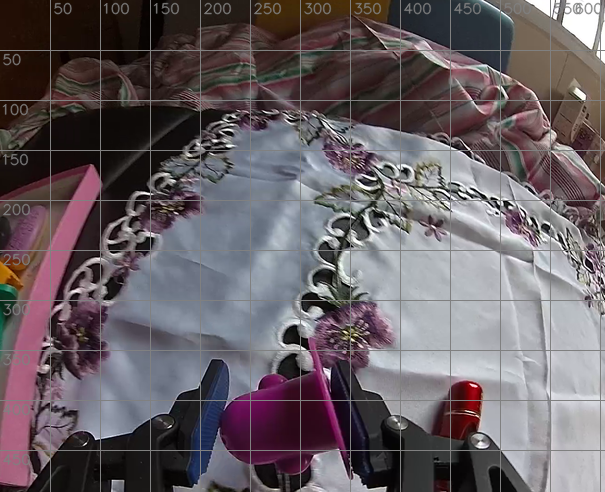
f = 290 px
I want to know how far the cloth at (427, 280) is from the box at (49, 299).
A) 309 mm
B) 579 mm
A
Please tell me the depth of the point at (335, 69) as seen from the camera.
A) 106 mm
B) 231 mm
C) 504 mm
C
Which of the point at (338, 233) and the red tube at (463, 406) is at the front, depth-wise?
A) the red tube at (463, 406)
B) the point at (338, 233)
A
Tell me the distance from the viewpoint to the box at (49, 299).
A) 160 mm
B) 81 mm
A
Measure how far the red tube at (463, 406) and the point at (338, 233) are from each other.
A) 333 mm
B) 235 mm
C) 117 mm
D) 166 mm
D
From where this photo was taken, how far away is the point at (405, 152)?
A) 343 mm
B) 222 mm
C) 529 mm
A
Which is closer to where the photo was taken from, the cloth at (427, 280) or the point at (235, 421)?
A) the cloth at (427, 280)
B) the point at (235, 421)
B
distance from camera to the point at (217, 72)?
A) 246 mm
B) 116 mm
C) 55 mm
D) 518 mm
D
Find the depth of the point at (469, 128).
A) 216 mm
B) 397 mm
B
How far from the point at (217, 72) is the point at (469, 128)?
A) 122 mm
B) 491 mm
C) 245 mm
B
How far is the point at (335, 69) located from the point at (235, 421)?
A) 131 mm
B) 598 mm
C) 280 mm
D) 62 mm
B
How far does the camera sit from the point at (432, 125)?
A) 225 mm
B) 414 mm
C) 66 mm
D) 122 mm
B
